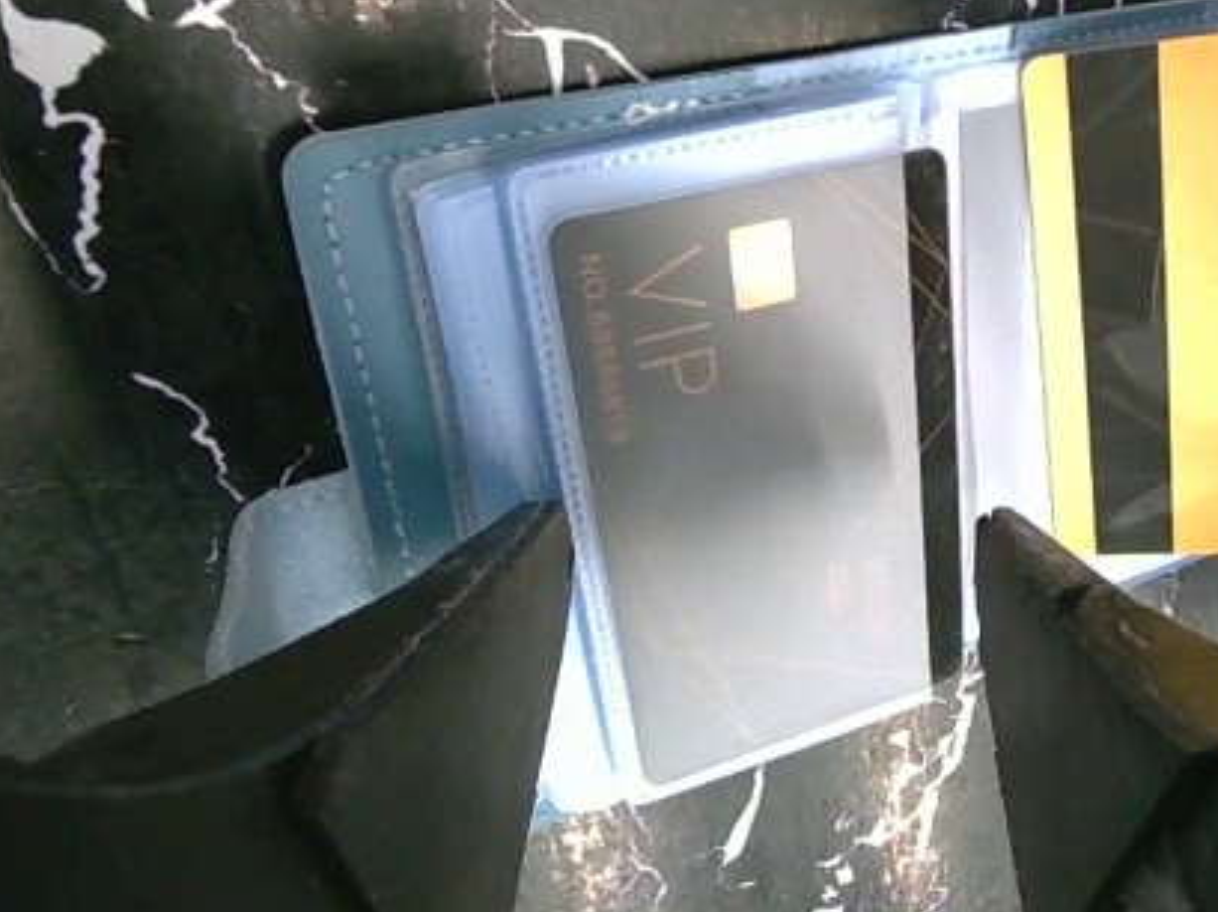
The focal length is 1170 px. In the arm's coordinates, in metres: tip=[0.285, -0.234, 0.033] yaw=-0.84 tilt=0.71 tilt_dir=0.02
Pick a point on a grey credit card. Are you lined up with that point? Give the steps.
Grey credit card: at (760, 353)
Spot straight below the gripper: (724, 495)
Error right in the picture: about 0.005 m
Error up in the picture: about 0.020 m
Picture right, in the arm's axes = (cos(yaw), sin(yaw)) = (cos(-0.84), sin(-0.84)) = (0.667, -0.745)
Picture up, in the arm's axes = (-sin(yaw), cos(yaw)) = (0.745, 0.667)
Move = error right * picture right + error up * picture up = 0.005 * (0.667, -0.745) + 0.020 * (0.745, 0.667) = (0.018, 0.010) m
New position = tip + move = (0.285, -0.234) + (0.018, 0.010) = (0.303, -0.224) m
Length of the move = sqrt(0.018^2 + 0.010^2) = 0.021 m
Lined up (within 0.02 m)? 0.021 >= 0.02, so no
